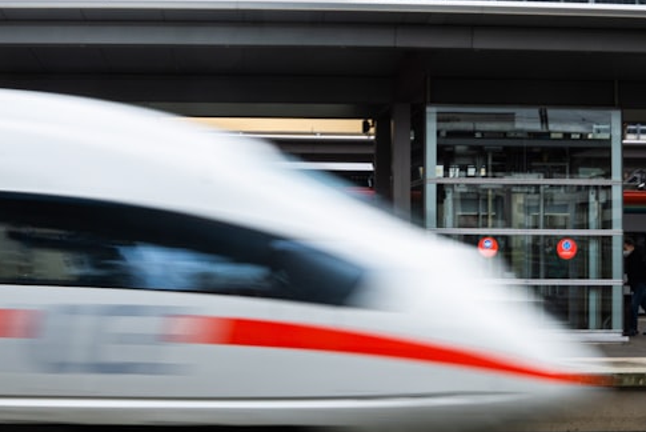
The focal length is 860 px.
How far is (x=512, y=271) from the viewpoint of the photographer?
1275 cm

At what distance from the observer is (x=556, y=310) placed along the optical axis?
1273 cm

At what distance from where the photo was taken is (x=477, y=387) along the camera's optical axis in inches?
182

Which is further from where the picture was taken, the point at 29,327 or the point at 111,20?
the point at 111,20

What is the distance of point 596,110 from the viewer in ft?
43.6

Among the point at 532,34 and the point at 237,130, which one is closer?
the point at 532,34

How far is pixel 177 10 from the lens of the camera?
10499 millimetres

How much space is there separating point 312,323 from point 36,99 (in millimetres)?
1965

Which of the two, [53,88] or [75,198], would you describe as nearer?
[75,198]

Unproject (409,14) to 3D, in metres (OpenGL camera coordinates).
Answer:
(1.07, 2.53, -10.88)

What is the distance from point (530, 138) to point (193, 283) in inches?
375

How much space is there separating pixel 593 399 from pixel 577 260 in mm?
4352

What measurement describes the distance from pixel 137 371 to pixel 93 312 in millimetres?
371

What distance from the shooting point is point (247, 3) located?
10480mm

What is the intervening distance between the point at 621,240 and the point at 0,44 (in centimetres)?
898

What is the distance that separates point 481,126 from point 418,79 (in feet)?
3.78

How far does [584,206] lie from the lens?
12.9 m

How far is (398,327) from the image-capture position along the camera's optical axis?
449cm

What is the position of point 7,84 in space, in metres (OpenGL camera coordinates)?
(-4.91, 2.04, -13.03)

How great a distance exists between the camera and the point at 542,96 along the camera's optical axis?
13438 millimetres

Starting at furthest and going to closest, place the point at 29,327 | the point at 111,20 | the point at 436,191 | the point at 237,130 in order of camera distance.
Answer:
the point at 237,130, the point at 436,191, the point at 111,20, the point at 29,327

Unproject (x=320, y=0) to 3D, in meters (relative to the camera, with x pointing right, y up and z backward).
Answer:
(-0.04, 2.64, -10.56)

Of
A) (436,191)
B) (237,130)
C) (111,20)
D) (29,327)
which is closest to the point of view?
(29,327)
